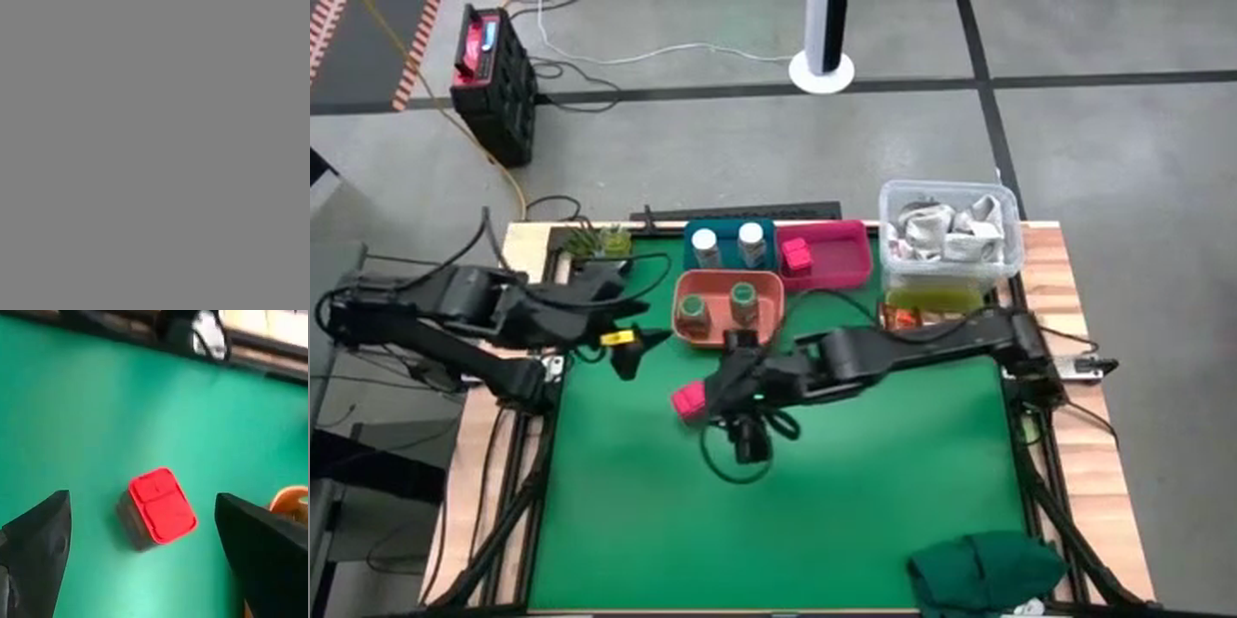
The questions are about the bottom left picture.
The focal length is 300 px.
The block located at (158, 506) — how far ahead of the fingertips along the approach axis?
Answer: About 14.7 centimetres.
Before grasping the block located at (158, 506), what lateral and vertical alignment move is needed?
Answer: Right 2.6 centimetres, then down 8.8 centimetres.
